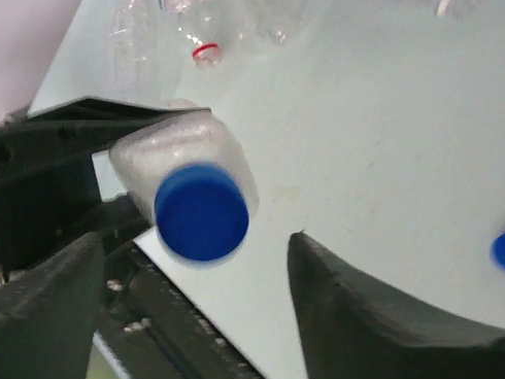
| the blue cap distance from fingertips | 0.6 inches |
